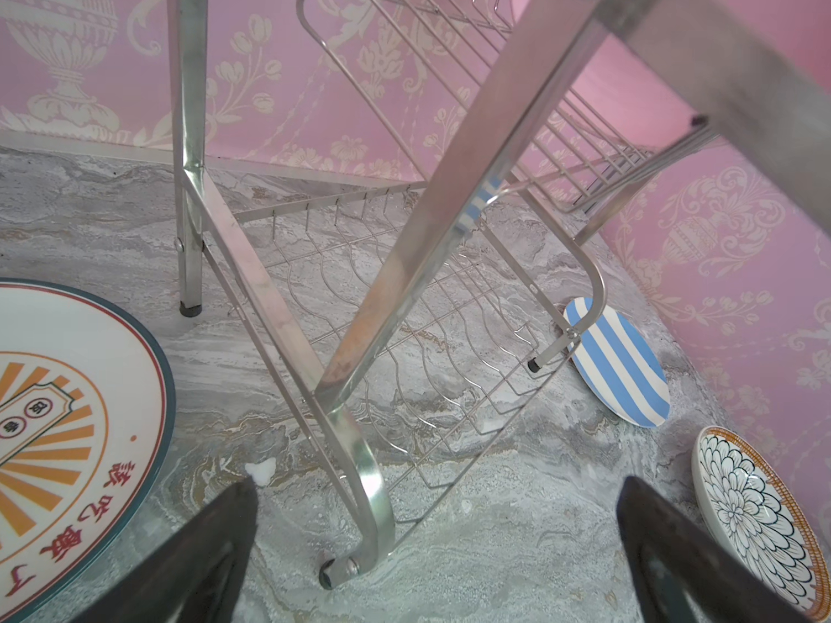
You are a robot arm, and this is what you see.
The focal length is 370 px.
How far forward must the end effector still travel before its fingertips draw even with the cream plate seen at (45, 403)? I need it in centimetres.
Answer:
11.9 centimetres
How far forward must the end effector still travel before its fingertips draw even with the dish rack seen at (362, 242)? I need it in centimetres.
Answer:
37.6 centimetres
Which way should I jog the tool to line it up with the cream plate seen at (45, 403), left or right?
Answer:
left
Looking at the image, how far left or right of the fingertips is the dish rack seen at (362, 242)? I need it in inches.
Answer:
left: 3.7 inches
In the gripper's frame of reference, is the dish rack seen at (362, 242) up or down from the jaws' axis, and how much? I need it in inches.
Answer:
down: 3.0 inches
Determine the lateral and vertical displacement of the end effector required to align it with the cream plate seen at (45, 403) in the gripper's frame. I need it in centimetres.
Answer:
left: 25.3 centimetres, then down: 8.3 centimetres
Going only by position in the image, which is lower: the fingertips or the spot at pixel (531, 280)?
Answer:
the fingertips
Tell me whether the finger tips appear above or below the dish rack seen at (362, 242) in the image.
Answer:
below
